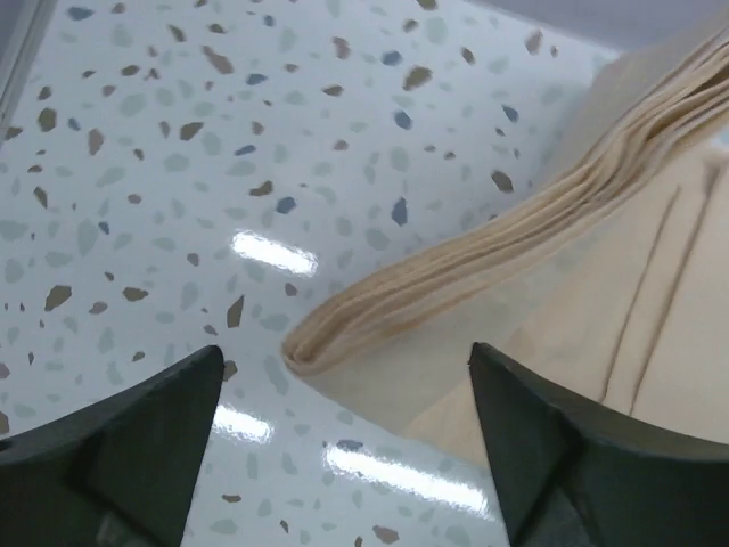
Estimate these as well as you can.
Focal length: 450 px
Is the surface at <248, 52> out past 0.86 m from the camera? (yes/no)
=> No
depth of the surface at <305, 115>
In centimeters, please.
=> About 34.8 cm
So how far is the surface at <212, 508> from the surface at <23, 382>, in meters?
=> About 0.173 m
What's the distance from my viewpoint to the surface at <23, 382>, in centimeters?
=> About 33.4 cm
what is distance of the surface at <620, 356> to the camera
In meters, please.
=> About 0.339 m
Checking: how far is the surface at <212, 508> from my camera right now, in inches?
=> About 13.1 in
